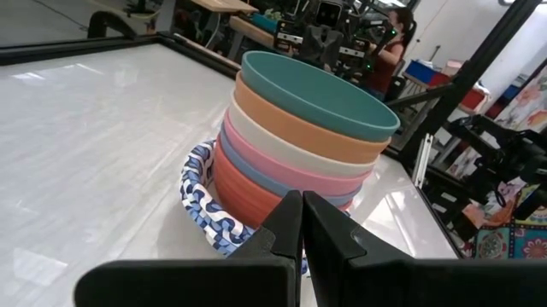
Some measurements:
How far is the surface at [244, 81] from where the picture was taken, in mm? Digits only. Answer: 220
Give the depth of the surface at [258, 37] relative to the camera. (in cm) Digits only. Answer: 216.6
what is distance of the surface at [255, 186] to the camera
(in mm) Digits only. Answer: 235
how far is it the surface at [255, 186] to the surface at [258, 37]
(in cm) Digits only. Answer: 215.9
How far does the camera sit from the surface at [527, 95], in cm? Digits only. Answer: 259.5
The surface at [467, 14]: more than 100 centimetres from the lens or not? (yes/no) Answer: yes
